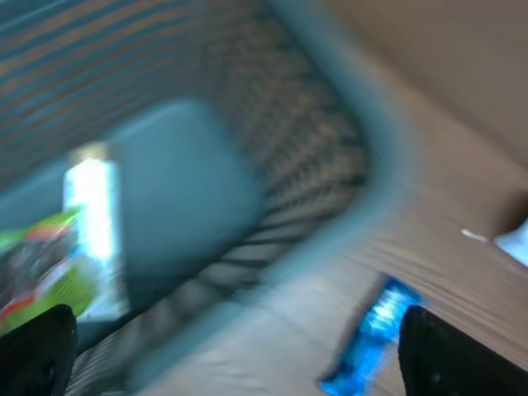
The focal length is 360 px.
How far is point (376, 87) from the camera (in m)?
0.610
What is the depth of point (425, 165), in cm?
58.7
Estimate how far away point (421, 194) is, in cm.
57.4
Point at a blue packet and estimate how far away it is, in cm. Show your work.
Pixel: (375, 336)
Edge pixels: (355, 332), (386, 351)
Size in the image = sqrt((386 - 355)^2 + (351 - 332)^2) = 36 px
True size ≈ 4.6 cm
Depth = focal length * true size / size in the image = 360 * 4.6 / 36 = 46.0 cm
